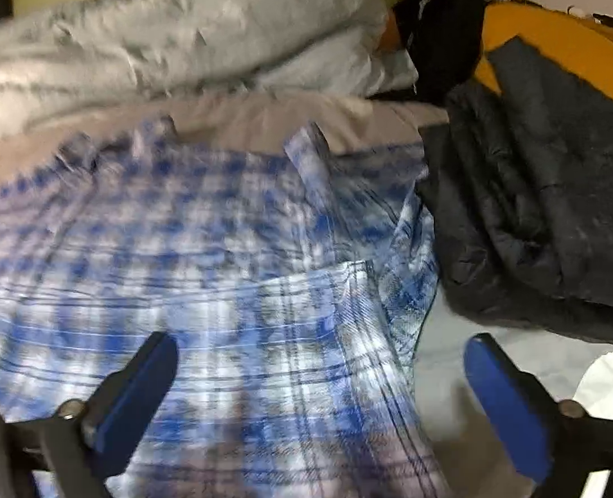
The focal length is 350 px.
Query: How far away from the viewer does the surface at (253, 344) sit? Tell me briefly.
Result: The camera is 18.8 cm from the surface at (253, 344).
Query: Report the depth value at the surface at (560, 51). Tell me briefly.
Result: 40.2 cm, roughly.
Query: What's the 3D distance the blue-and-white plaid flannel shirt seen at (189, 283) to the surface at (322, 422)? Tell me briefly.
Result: Roughly 12.8 cm in a straight line.
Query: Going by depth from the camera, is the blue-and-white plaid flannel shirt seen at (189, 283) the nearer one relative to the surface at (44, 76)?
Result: Yes
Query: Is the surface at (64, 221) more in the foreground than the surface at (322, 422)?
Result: No
